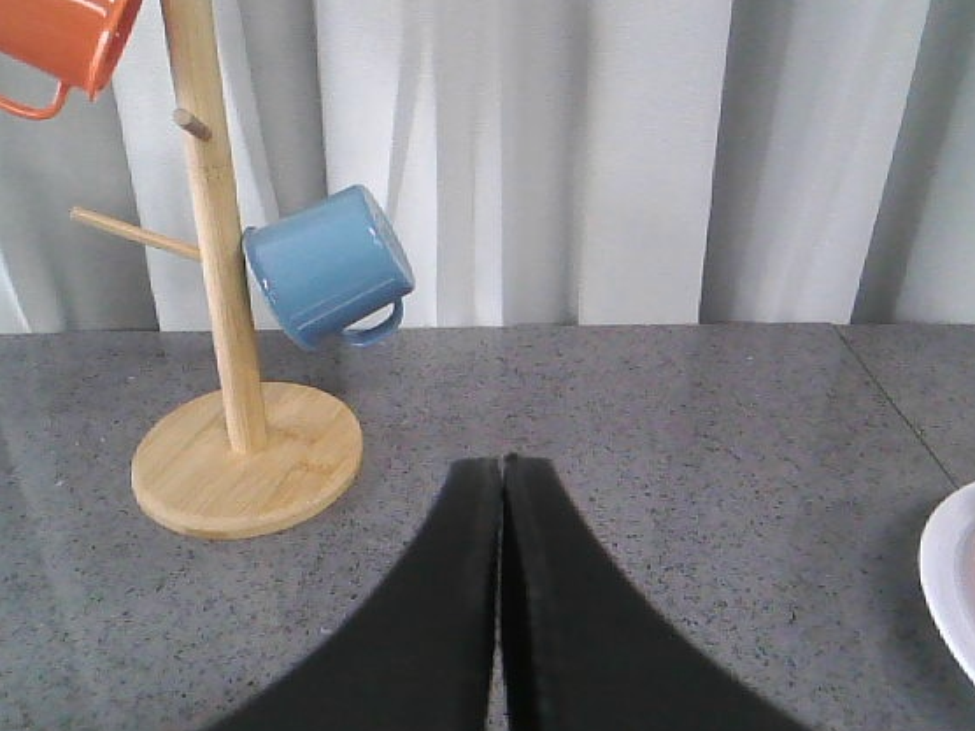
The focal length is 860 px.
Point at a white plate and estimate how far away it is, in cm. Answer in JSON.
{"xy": [949, 579], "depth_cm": 41.2}
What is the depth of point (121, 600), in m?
0.433
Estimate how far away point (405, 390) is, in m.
0.596
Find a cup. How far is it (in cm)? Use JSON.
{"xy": [330, 263], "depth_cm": 44.6}
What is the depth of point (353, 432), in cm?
53.8
